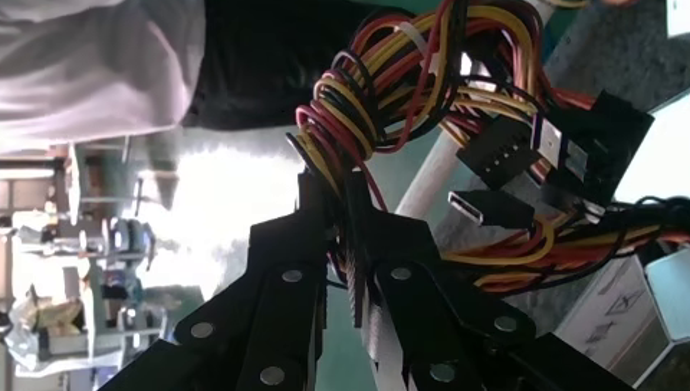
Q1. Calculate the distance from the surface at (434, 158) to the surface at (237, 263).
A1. about 2687mm

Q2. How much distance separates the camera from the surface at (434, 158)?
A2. about 559mm

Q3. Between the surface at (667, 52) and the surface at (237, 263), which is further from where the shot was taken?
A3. the surface at (237, 263)

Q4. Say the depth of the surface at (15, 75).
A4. about 857mm

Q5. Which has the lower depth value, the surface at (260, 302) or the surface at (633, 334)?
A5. the surface at (260, 302)

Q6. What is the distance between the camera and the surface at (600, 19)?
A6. about 489mm

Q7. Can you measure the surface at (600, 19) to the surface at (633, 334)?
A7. about 232mm

